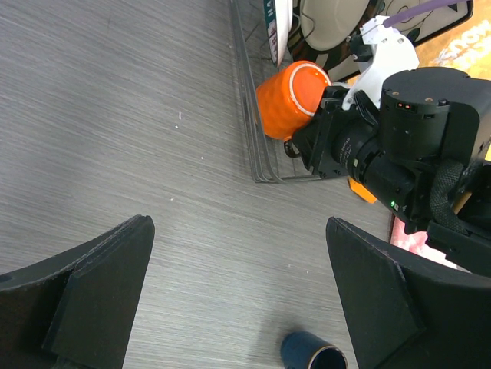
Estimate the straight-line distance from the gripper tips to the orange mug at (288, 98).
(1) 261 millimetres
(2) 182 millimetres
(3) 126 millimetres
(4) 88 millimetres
1
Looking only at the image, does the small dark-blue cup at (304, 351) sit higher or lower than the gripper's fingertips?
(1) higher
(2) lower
2
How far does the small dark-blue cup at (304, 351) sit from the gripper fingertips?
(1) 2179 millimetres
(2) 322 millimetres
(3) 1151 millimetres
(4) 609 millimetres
2
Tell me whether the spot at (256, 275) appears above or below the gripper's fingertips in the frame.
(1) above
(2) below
2
